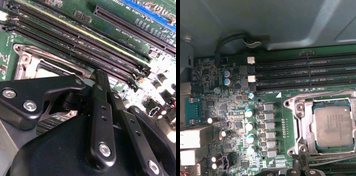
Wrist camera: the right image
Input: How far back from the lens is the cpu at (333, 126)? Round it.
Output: 0.15 m.
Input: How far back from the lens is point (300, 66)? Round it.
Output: 0.17 m.
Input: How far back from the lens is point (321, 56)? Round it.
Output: 0.17 m.
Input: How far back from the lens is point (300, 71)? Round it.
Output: 0.17 m.
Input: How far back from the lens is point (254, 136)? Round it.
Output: 0.17 m.
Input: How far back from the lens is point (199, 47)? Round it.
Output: 0.15 m.
